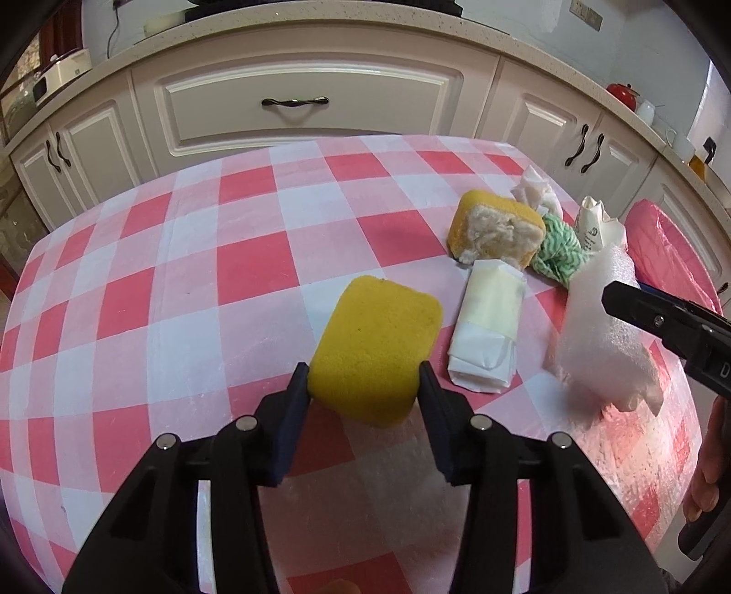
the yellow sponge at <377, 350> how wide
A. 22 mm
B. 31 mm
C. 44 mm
C.
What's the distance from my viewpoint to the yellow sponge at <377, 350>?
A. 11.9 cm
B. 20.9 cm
A.
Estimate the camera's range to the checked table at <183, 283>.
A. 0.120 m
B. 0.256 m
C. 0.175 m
C.
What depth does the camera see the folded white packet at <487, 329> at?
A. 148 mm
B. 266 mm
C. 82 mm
A.
